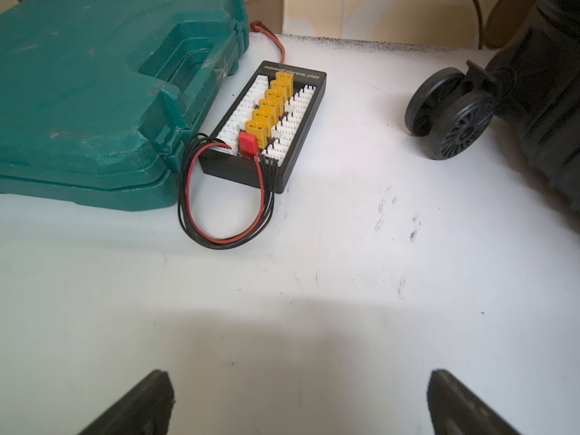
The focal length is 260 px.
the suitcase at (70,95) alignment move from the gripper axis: left by 5.6in and up by 3.4in
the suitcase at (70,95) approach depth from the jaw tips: 4.7in
